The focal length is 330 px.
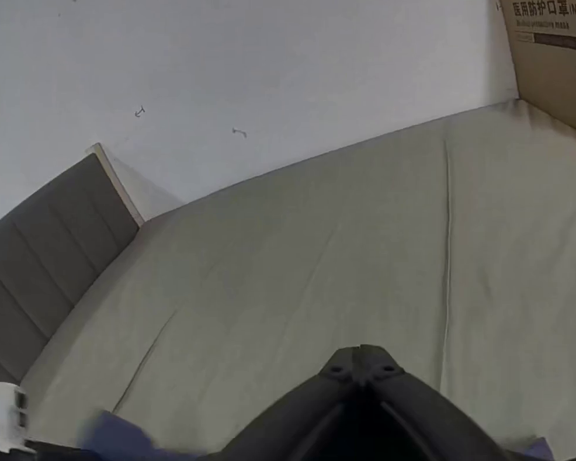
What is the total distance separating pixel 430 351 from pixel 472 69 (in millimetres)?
915

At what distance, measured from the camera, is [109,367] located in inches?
22.17

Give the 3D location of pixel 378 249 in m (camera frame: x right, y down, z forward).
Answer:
(0.143, 0.030, 0.511)

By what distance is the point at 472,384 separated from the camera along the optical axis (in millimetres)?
265

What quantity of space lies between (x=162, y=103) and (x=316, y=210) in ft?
2.482

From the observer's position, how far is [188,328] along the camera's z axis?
0.561 metres

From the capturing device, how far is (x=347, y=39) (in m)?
0.876

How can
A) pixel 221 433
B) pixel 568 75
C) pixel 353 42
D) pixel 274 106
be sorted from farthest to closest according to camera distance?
pixel 274 106, pixel 353 42, pixel 568 75, pixel 221 433

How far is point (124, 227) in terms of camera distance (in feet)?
4.123

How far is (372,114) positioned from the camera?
984 mm

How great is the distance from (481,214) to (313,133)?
2.294ft

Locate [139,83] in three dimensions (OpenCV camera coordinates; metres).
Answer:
(-0.558, -0.511, 1.069)

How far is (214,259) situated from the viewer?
2.449ft

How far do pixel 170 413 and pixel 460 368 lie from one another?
378mm

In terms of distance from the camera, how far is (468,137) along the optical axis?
719 mm

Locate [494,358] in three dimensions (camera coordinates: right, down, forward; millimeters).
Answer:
(201, 134, 273)

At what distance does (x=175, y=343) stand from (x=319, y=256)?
0.295 m

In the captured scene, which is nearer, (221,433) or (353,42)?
(221,433)

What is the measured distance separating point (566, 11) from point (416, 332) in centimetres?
70.9

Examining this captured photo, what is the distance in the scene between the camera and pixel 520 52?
0.707 m

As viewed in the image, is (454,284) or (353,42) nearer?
(454,284)

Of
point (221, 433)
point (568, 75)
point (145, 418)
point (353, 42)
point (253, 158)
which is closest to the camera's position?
point (221, 433)
